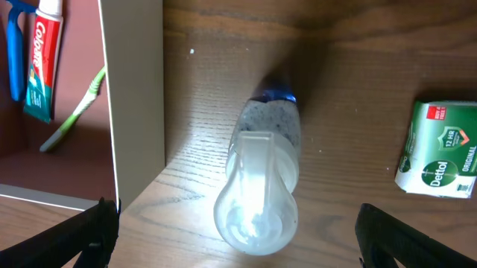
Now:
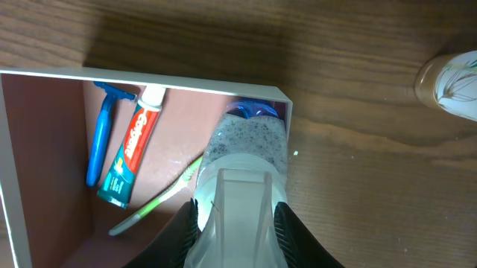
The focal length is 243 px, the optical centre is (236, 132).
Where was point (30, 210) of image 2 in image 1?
out of view
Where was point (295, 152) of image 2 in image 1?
[191, 51]
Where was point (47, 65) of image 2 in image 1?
out of view
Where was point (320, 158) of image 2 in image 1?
[215, 55]
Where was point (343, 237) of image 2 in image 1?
hidden
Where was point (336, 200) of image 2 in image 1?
[240, 100]
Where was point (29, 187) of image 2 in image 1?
out of view
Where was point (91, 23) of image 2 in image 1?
out of view
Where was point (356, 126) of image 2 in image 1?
[244, 14]
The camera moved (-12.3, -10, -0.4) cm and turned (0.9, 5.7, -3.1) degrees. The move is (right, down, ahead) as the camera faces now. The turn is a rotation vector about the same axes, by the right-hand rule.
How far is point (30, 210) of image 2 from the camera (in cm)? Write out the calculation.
In image 1: out of view, so can't triangulate
Estimated depth: about 18.5 cm
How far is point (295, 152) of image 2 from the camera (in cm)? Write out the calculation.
In image 1: (191, 51)
Lens distortion: small
Corrected for the turn = (191, 51) rotated by (-0.9, -5.7, 3.1) degrees = (170, 50)
Disparity in x = 170 - 295 = -125 px
Pixels from centre = 170 - 236 = -66 px
Depth = (focal length * move right - pixels from centre * move ahead) / disparity = (243 * (-12.3) - (-66) * (-0.4)) / (-125) = (-2988.9 - 26.4) / (-125) = -3015.3 / (-125) = 24.1 cm
